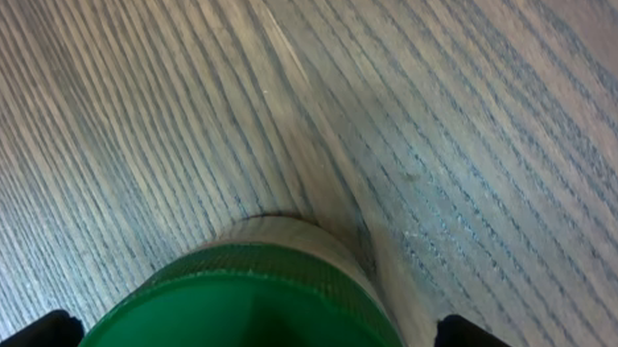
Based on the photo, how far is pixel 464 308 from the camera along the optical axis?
0.499 feet

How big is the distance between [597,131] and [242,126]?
120 mm

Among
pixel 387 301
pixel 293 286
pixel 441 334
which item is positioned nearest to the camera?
pixel 293 286

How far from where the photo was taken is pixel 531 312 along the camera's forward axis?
0.15 meters

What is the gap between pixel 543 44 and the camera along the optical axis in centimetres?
15.3

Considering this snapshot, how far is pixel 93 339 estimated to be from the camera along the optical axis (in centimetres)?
6.8

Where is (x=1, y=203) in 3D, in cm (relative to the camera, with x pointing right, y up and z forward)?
(-11.8, -1.2, 15.2)

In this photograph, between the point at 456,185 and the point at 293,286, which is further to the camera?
the point at 456,185

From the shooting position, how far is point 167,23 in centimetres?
15.3

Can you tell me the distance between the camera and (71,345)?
86mm

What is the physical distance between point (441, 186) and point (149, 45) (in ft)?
0.38

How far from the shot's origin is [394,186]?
0.15m

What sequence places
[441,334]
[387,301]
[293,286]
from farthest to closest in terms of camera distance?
1. [387,301]
2. [441,334]
3. [293,286]

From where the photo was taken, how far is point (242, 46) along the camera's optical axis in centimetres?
15.3

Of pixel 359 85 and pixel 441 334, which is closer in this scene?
pixel 441 334

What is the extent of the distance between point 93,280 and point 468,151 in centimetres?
14.3

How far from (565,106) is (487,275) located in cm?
6.3

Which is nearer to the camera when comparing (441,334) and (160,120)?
(441,334)

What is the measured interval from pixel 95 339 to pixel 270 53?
0.369 feet

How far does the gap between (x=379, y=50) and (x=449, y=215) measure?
62mm

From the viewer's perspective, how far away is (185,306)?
6.8 cm

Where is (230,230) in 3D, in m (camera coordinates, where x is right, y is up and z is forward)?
(-0.027, -0.019, 0.144)

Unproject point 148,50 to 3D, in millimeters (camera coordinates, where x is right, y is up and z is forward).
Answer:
(-59, 45, 153)
